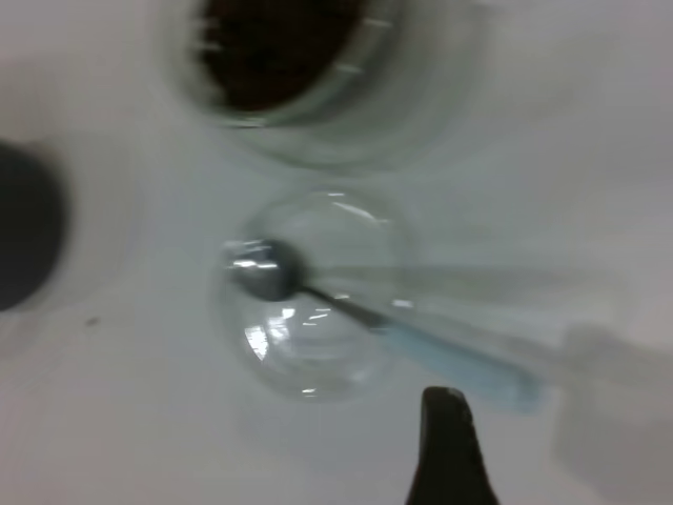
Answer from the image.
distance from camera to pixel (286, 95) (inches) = 7.9
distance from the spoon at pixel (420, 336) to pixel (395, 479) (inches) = 2.2
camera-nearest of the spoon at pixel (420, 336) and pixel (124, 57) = spoon at pixel (420, 336)
